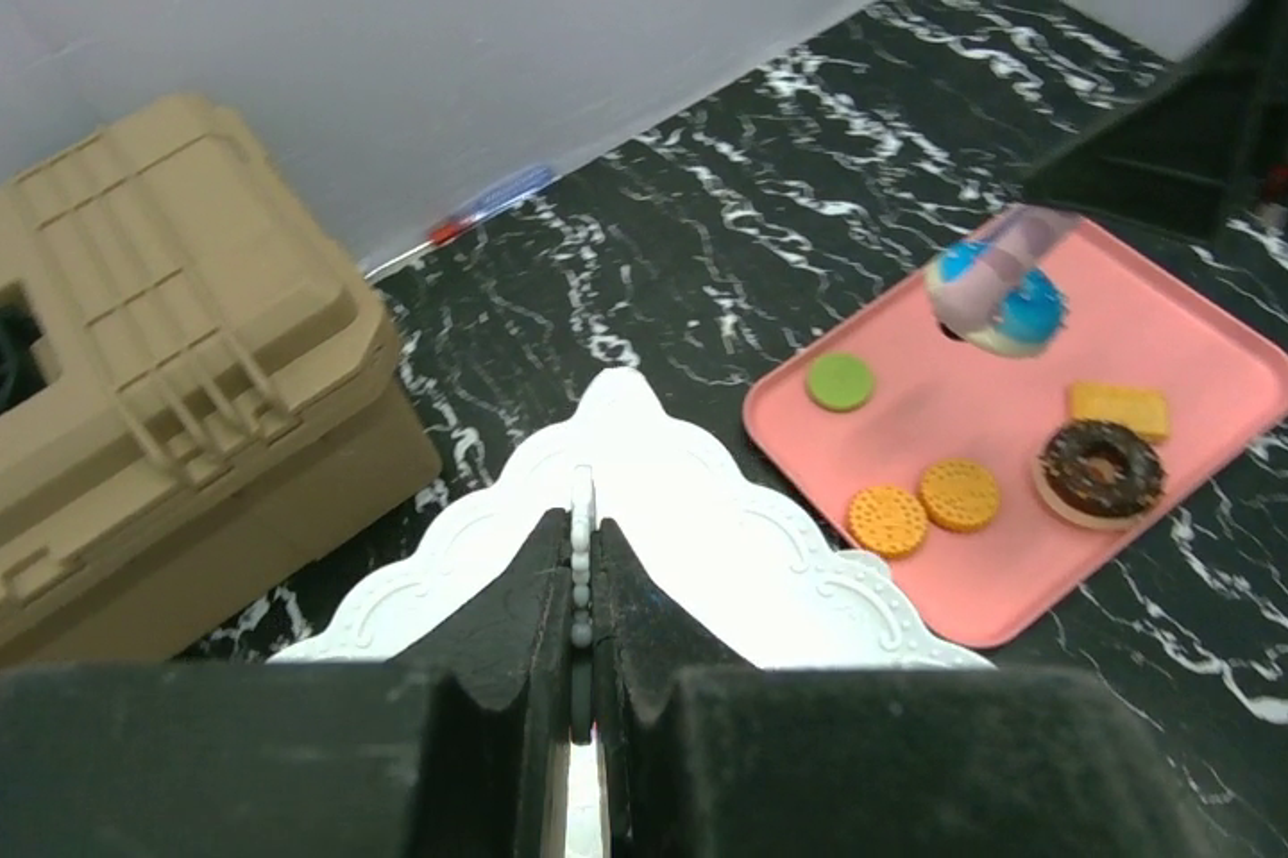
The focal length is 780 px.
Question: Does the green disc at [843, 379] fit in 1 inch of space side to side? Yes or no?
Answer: No

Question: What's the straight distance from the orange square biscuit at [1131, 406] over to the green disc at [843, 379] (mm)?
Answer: Looks like 180 millimeters.

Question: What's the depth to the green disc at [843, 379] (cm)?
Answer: About 53.2 centimeters from the camera.

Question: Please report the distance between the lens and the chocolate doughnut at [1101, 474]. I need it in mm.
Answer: Approximately 466 millimeters.

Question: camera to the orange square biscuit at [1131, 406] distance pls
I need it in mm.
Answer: 493 millimeters.

